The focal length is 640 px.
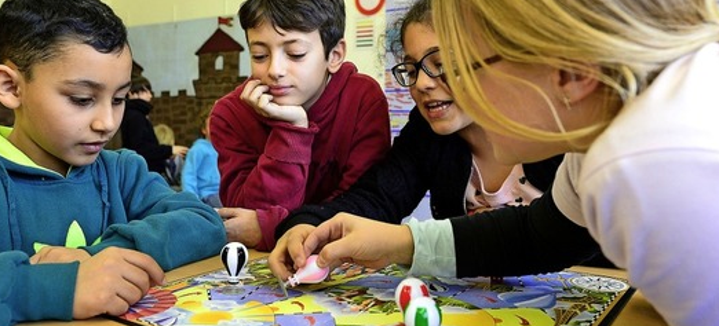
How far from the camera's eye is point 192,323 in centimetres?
61

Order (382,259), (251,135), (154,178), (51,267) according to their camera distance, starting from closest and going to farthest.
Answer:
(51,267) → (382,259) → (154,178) → (251,135)

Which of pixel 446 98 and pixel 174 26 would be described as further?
pixel 174 26

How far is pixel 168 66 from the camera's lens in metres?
3.24

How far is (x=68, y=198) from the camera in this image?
0.89m

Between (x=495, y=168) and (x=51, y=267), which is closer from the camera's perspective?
(x=51, y=267)

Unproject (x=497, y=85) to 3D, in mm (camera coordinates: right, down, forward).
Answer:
(109, -61, 502)

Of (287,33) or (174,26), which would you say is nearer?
(287,33)

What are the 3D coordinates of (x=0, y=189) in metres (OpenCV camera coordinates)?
(-0.45, 0.03, 0.81)

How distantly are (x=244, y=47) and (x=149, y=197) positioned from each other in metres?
1.99

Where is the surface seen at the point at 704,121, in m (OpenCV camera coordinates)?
(0.19, -0.02, 0.35)

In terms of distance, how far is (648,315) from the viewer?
2.09 feet

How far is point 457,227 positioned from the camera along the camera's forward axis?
0.77 m

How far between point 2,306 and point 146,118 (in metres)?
2.57

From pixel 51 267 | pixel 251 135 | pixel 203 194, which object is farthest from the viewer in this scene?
pixel 203 194

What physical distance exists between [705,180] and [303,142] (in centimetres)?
88

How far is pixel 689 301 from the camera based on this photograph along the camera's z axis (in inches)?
14.7

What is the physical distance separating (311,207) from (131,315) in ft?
1.26

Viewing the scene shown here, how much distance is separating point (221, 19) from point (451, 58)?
2651mm

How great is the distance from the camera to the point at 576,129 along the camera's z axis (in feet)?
1.57

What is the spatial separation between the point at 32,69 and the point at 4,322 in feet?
1.30

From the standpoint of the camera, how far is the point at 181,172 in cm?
313

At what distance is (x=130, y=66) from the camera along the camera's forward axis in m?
0.93
